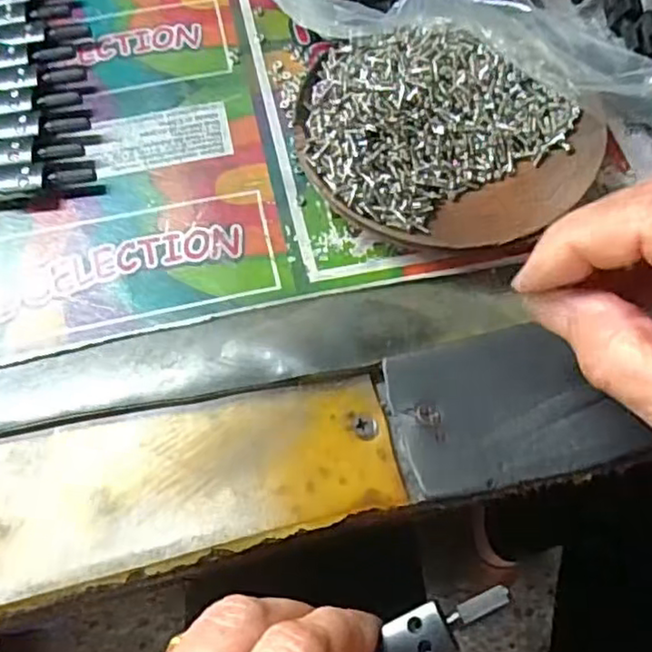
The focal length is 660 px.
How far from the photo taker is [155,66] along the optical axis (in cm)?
29.2

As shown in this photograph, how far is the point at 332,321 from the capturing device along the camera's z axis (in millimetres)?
232

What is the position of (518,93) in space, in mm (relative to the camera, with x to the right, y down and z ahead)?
(75, -90, 257)

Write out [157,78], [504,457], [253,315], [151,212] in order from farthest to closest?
[157,78]
[151,212]
[253,315]
[504,457]

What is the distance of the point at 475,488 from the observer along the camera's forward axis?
0.667 feet

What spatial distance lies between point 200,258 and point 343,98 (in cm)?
8.2

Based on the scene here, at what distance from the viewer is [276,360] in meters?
0.22

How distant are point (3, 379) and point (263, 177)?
121mm

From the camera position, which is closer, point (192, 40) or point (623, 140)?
point (623, 140)

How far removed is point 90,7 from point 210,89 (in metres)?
0.08

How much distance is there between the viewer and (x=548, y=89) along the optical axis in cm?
25.9

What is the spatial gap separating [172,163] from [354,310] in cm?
10.0

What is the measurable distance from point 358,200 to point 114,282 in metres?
0.09

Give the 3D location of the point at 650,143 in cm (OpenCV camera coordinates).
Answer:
(13.2, -7.4, 26.9)

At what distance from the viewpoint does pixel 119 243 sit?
0.820 feet

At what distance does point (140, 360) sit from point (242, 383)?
37mm

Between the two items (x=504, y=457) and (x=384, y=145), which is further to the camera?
(x=384, y=145)

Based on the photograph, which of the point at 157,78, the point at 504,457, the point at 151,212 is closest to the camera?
the point at 504,457

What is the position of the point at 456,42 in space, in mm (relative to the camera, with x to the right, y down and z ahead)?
(51, -110, 257)

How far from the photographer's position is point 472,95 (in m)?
0.25

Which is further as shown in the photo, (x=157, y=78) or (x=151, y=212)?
(x=157, y=78)

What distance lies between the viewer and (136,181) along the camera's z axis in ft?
0.87

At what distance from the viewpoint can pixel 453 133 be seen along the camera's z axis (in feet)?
0.82
